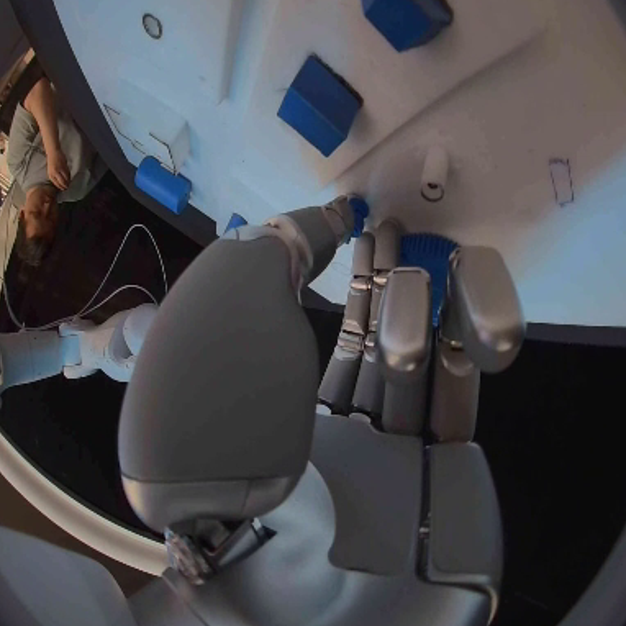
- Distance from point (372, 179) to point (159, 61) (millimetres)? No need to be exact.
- From point (159, 61) to point (372, 179) it is 124 mm.
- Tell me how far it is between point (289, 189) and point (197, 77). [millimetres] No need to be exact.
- Point (289, 189) and point (197, 77) sit about 79 mm from each other.
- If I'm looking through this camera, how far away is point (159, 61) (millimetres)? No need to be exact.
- As far as I can tell, point (159, 61) is 67 mm from the camera.
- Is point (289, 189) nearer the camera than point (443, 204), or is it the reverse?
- Of point (443, 204) and point (289, 189), the one nearer the lens is point (443, 204).
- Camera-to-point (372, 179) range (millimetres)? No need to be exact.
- The distance from the camera to point (372, 179) comes out to 100 mm.
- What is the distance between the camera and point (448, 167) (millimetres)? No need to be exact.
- From where the picture was taken, point (448, 167) is about 69 mm away.
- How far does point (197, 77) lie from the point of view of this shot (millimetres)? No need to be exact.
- The distance between the lens and point (197, 77) is 71 mm.
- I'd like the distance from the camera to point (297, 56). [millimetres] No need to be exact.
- The camera sees point (297, 56) at a depth of 52 mm.
